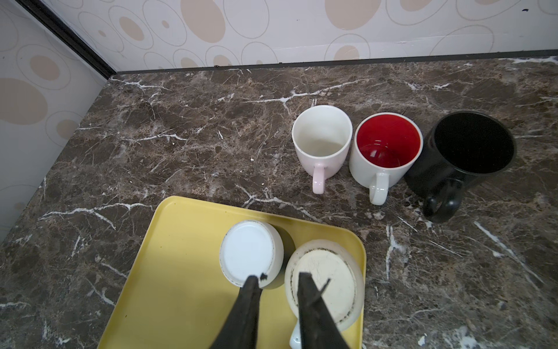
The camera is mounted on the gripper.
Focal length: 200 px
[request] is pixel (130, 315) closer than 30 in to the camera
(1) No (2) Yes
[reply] 2
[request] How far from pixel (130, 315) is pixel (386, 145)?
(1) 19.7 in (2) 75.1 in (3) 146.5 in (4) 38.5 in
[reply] 1
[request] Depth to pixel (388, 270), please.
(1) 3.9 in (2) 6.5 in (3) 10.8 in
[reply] 3
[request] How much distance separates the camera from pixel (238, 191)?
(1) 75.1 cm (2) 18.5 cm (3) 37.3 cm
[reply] 3
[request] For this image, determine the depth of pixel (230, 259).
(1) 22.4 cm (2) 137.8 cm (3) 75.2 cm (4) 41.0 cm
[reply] 1
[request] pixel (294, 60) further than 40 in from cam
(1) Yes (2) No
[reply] 2
